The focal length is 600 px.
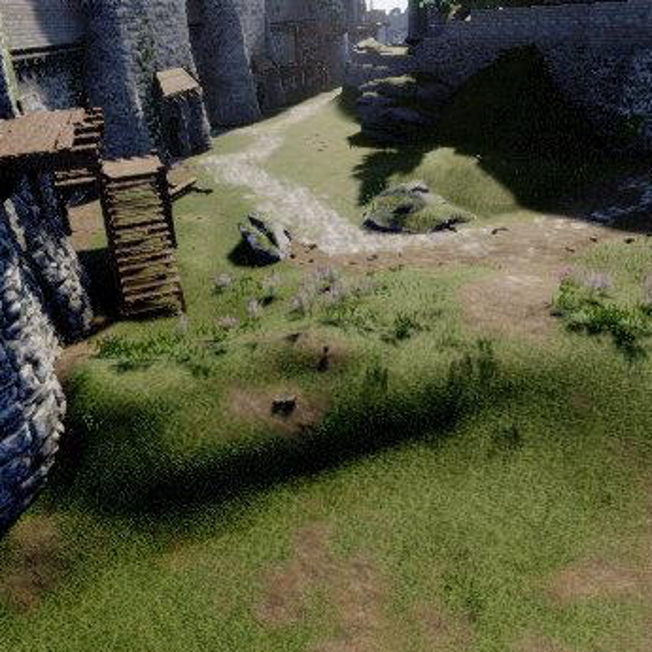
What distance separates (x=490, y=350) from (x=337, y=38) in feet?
217

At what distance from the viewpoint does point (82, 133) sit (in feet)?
40.8

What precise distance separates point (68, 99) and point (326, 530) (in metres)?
26.1

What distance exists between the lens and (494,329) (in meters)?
14.7

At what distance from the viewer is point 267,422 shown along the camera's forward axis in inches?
484

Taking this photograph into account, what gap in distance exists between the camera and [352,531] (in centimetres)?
1099

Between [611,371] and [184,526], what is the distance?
897 centimetres

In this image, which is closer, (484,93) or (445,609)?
(445,609)

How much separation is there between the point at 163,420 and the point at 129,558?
2.41 metres

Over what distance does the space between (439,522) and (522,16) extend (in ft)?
96.6

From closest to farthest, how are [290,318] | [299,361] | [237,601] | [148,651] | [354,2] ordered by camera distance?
[148,651]
[237,601]
[299,361]
[290,318]
[354,2]

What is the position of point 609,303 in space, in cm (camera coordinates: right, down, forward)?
(726, -73, 1600)

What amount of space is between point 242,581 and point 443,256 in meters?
13.9

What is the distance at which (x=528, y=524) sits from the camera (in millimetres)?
10954

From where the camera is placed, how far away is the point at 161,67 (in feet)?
113

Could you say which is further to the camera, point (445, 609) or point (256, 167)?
point (256, 167)

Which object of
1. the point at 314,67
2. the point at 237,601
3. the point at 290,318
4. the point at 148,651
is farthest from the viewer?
the point at 314,67

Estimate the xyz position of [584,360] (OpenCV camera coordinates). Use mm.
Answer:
(5498, 591, 13460)

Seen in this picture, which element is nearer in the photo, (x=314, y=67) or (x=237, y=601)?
(x=237, y=601)

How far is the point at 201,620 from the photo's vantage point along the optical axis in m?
9.70

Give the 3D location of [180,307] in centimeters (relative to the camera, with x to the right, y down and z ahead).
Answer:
(-453, -71, 1871)

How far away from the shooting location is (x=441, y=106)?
38.2 m

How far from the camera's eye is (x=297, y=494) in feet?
38.3
